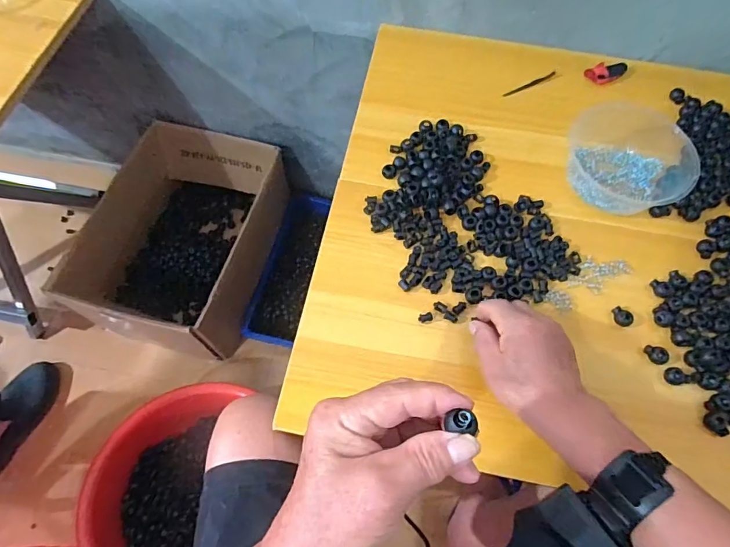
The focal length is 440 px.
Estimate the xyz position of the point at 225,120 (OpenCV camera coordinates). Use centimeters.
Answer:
(-29.8, -32.7, 93.9)

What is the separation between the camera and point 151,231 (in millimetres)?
1037

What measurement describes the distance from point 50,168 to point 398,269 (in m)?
1.143

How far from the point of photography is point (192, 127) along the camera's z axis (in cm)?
96.3

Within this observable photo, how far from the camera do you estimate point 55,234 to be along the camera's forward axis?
3.605 feet

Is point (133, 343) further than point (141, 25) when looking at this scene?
Yes

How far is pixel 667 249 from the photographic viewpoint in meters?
0.485

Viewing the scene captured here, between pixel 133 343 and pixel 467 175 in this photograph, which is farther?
pixel 133 343

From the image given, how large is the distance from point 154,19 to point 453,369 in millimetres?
758

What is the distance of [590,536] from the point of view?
31.2 centimetres

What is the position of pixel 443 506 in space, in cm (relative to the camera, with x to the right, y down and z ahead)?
(14.6, 43.4, 81.9)

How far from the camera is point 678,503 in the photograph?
0.296 metres

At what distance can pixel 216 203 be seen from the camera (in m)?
1.093

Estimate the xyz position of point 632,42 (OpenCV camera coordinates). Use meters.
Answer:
(0.370, -0.320, 0.608)

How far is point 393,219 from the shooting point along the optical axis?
50.9 centimetres

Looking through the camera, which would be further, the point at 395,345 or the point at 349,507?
the point at 395,345

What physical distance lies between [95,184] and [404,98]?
99.6 cm

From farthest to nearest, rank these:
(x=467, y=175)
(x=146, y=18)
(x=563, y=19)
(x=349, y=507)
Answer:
(x=146, y=18)
(x=563, y=19)
(x=467, y=175)
(x=349, y=507)

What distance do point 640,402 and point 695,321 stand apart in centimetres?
10.2

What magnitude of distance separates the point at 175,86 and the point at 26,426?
74.0 cm

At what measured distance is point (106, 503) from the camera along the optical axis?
0.737 meters

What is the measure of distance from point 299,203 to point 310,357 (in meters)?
0.630

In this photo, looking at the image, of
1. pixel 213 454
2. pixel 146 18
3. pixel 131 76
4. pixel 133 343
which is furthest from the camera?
pixel 133 343
